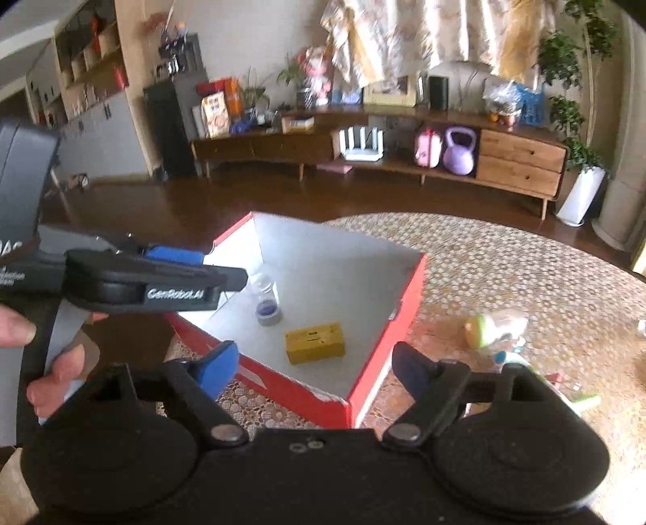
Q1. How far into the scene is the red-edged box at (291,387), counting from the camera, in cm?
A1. 26.1 cm

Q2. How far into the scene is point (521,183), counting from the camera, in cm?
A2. 130.9 cm

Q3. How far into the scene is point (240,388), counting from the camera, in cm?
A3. 35.4 cm

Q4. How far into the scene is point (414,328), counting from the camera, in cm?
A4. 39.6 cm

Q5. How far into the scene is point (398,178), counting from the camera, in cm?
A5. 184.6 cm

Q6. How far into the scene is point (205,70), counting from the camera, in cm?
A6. 189.1 cm

